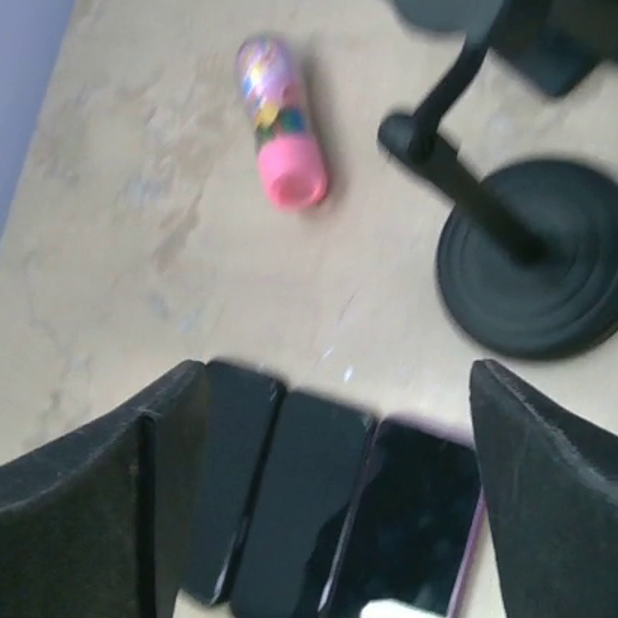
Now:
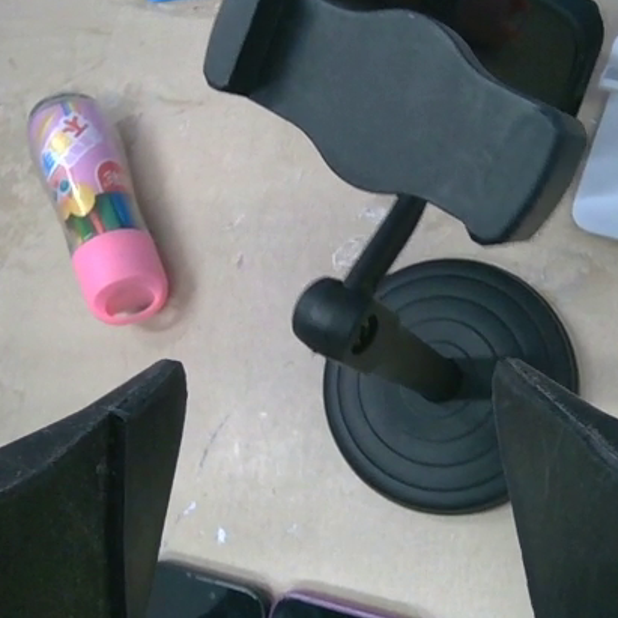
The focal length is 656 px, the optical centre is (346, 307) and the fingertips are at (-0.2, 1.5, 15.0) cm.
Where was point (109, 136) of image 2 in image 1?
[293, 67]
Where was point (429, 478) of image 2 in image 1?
[513, 330]
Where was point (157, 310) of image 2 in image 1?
[317, 201]
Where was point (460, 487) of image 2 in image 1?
[540, 338]
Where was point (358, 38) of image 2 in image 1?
out of view
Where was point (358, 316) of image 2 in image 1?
[419, 131]
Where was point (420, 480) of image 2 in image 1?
[506, 331]
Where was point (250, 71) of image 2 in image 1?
out of view
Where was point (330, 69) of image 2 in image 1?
out of view
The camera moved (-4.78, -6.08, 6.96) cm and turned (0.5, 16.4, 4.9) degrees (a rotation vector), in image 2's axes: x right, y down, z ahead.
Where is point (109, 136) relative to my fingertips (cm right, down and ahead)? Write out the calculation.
Match in image 1: (293, 67)
Lens distortion: small
Corrected for the turn = (293, 67) rotated by (-0.5, -16.4, -4.9) degrees = (72, 71)
Shift in y = 71 − 136 = -65 px
Pixels from centre = 71 − 307 = -236 px
Depth = (focal length × move down − pixels from centre × move ahead) / shift = (656 × (-6.08) − (-236) × 6.96) / (-65) = (-3988.48 − (-1642.56)) / (-65) = -2345.92 / (-65) = 36.1 cm
Right of the camera = (x − centre x) × depth / focal length = (109 − 346) × 36.1 / 656 = -13.0 cm
Down from the camera = (y − centre y) × depth / focal length = (136 − 307) × 36.1 / 656 = -9.4 cm
Offset = (right, down, depth) − fingertips = (-13.0, -9.4, 36.1) − (-0.2, 1.5, 15.0) = (-12.8, -10.9, 21.1) cm
Between the fingers? no
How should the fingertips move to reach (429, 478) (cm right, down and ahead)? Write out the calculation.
Match in image 1: (513, 330)
Lens distortion: small
Corrected for the turn = (513, 330) rotated by (-0.5, -16.4, -4.9) degrees = (324, 329)
Shift in y = 329 − 478 = -149 px
Pixels from centre = 329 − 307 = 22 px
Depth = (focal length × move down − pixels from centre × move ahead) / shift = (656 × (-6.08) − 22 × 6.96) / (-149) = (-3988.48 − 153.12) / (-149) = -4141.6 / (-149) = 27.8 cm
Right of the camera = (x − centre x) × depth / focal length = (429 − 346) × 27.8 / 656 = 3.5 cm
Down from the camera = (y − centre y) × depth / focal length = (478 − 307) × 27.8 / 656 = 7.2 cm
Offset = (right, down, depth) − fingertips = (3.5, 7.2, 27.8) − (-0.2, 1.5, 15.0) = (3.7, 5.7, 12.8) cm
Between the fingers? no
